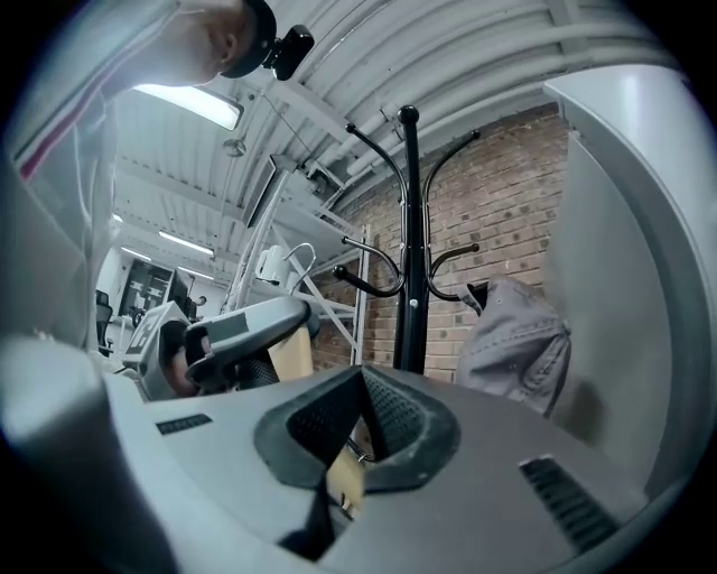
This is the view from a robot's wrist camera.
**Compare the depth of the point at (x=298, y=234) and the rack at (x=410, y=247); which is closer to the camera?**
the rack at (x=410, y=247)

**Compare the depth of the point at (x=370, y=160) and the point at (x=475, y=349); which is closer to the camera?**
the point at (x=475, y=349)

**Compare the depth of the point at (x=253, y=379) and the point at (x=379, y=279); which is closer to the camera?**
the point at (x=253, y=379)

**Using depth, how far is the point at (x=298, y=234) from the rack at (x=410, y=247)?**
92.6 cm

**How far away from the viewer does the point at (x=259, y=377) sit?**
12.8 cm

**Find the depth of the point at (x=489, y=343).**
13.4 cm

